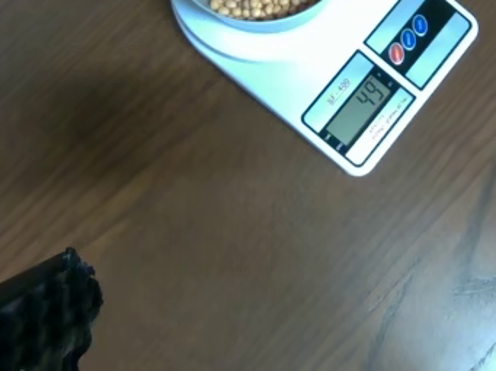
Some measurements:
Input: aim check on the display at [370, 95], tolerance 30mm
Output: no
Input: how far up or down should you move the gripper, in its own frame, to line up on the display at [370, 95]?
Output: 6.3cm down
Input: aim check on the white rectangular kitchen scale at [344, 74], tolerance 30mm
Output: no
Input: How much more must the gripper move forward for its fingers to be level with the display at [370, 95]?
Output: 24.4cm
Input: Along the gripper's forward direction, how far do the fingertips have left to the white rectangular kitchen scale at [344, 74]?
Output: 25.0cm
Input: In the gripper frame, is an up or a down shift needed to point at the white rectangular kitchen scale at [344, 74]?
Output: down
